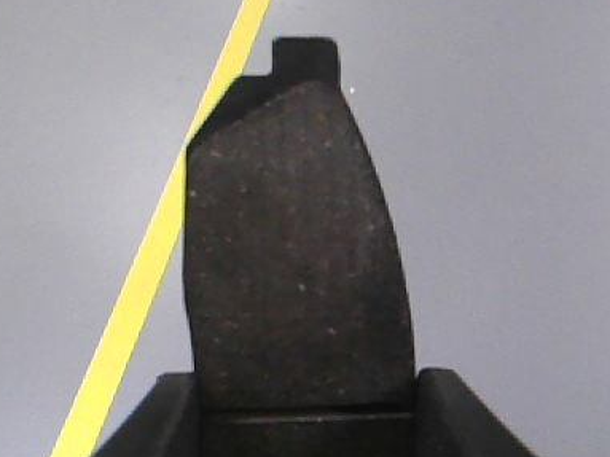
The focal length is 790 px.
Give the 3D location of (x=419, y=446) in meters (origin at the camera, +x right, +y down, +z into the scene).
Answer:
(0.017, 0.032, 0.116)

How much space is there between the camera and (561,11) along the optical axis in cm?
164.3

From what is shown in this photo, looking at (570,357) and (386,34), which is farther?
(386,34)

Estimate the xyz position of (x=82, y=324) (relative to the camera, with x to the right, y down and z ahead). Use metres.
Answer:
(-0.354, 0.152, 1.259)

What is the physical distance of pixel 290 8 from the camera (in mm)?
1677

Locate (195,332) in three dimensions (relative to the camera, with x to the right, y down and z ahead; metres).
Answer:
(-0.016, 0.016, 0.118)

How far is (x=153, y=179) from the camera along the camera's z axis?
1420 mm

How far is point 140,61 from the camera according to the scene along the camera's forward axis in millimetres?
1586

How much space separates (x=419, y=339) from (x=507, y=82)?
2.030ft

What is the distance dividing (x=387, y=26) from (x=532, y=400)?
83.7 cm

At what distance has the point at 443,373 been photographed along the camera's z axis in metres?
0.119

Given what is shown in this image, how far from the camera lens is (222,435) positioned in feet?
0.382

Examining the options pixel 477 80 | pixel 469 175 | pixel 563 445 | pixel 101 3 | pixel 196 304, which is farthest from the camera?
pixel 101 3

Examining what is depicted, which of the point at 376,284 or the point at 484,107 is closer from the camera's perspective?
the point at 376,284

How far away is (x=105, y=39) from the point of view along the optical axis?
1622 millimetres

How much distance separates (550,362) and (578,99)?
0.559m

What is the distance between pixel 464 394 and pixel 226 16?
1621 millimetres

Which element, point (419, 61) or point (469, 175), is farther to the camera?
point (419, 61)

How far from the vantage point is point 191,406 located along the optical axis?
11.2cm

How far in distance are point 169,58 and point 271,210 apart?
1.534 meters

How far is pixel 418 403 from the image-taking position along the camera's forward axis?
119 millimetres

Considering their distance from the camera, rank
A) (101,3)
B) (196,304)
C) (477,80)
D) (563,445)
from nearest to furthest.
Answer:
(196,304), (563,445), (477,80), (101,3)

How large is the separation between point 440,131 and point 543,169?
198 millimetres
